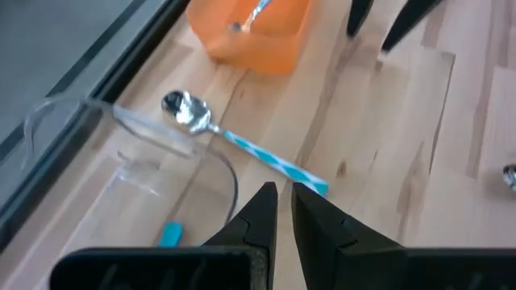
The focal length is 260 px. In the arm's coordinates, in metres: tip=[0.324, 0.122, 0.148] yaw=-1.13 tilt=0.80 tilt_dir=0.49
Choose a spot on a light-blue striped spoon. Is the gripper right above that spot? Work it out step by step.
Light-blue striped spoon: at (241, 145)
Where the gripper would land: (280, 237)
Error right in the image ≈ -0.037 m
Error up in the image ≈ 0.090 m
Image right, in the arm's axes = (cos(yaw), sin(yaw)) = (cos(-1.13), sin(-1.13)) = (0.427, -0.904)
Image up, in the arm's axes = (-sin(yaw), cos(yaw)) = (0.904, 0.427)
Move = error right × image right + error up × image up = -0.037 × (0.427, -0.904) + 0.090 × (0.904, 0.427) = (0.066, 0.072) m
New position = tip + move = (0.324, 0.122) + (0.066, 0.072) = (0.390, 0.194) m
Distance to move = √(0.066² + 0.072²) = 0.098 m
Lined up (within 0.02 m)? 0.098 ≥ 0.02, so no
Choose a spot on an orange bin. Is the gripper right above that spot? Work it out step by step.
Orange bin: at (266, 40)
Where the gripper would land: (280, 237)
Error right in the image ≈ -0.008 m
Error up in the image ≈ 0.180 m
Image right, in the arm's axes = (cos(yaw), sin(yaw)) = (cos(-1.13), sin(-1.13)) = (0.427, -0.904)
Image up, in the arm's axes = (-sin(yaw), cos(yaw)) = (0.904, 0.427)
Move = error right × image right + error up × image up = -0.008 × (0.427, -0.904) + 0.180 × (0.904, 0.427) = (0.159, 0.084) m
New position = tip + move = (0.324, 0.122) + (0.159, 0.084) = (0.483, 0.206) m
Distance to move = √(0.159² + 0.084²) = 0.180 m
Lined up (within 0.02 m)? 0.180 ≥ 0.02, so no
